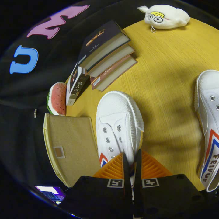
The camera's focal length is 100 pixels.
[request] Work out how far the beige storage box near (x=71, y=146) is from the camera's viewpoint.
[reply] Looks like 286 mm.
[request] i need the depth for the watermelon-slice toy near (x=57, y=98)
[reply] Roughly 612 mm.
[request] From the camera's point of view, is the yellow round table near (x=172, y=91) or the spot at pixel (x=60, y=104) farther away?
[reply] Looks like the spot at pixel (x=60, y=104).
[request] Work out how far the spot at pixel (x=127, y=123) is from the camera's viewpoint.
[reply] It's roughly 122 mm from the lens.
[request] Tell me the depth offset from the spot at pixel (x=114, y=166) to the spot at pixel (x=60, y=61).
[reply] That's about 565 mm.
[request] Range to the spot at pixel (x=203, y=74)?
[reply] Somewhere near 101 mm.
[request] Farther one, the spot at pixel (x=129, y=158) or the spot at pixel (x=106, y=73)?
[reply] The spot at pixel (x=106, y=73) sits farther back.
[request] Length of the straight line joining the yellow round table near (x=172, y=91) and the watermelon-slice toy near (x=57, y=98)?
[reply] roughly 656 mm
